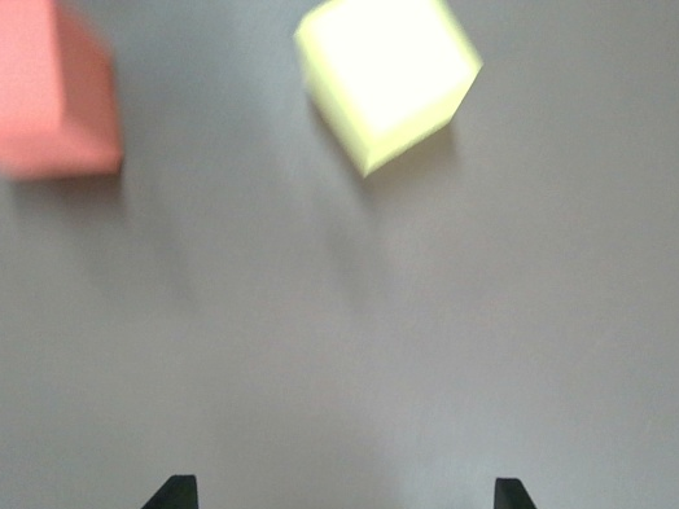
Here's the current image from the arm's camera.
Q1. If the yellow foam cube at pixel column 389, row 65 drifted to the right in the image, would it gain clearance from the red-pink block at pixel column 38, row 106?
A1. yes

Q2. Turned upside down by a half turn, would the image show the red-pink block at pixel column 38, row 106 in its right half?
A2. yes

